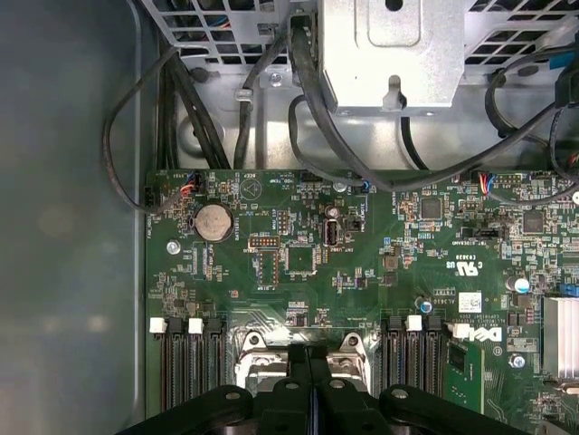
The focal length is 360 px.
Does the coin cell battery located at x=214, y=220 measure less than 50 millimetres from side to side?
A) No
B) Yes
B
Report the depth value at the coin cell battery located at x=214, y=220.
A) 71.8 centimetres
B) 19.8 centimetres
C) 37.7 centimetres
B
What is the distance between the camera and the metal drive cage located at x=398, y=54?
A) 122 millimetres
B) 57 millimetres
A
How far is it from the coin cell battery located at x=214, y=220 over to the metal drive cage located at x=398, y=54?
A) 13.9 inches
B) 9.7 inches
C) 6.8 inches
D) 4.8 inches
D
